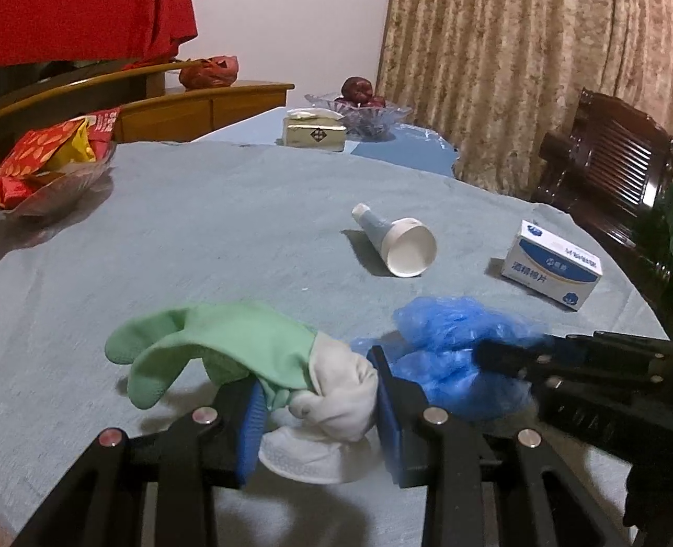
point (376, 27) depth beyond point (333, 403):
74 inches
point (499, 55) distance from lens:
63 inches
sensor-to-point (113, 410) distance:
6 inches
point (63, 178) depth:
10 inches
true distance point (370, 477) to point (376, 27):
108 inches
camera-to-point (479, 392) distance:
6 inches
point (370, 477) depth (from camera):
6 inches
